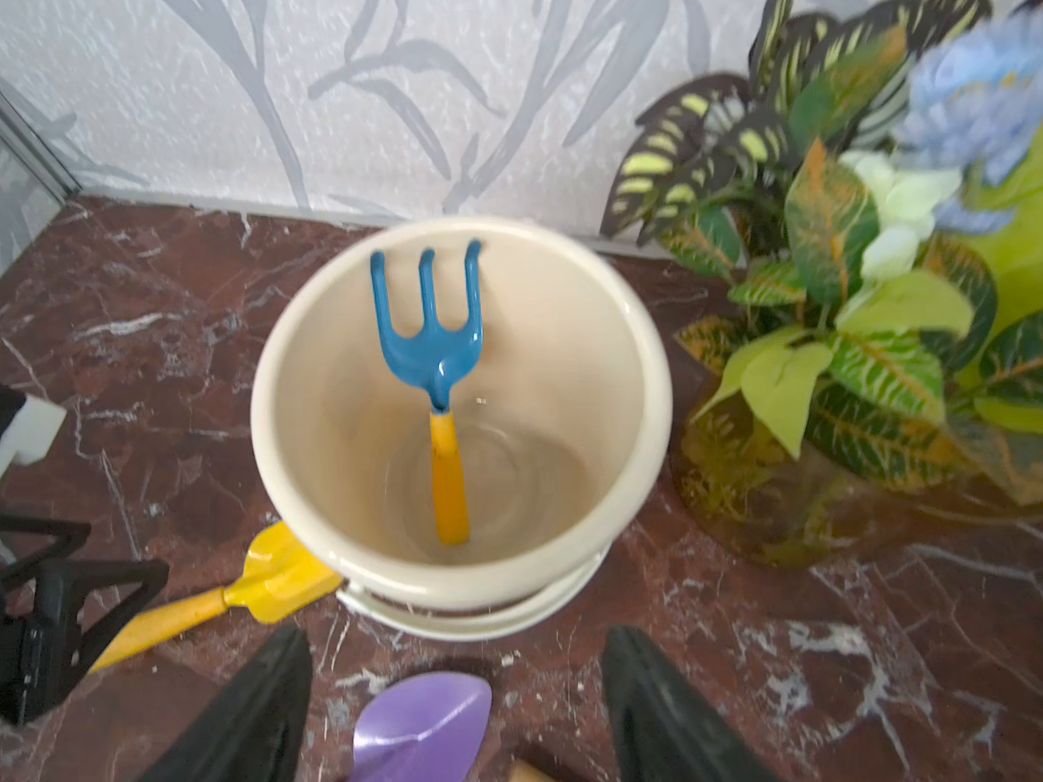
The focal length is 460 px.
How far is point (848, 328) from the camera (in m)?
0.18
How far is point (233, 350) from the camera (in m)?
0.49
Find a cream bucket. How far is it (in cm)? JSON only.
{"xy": [593, 367], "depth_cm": 29.4}
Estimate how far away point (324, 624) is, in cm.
35.7
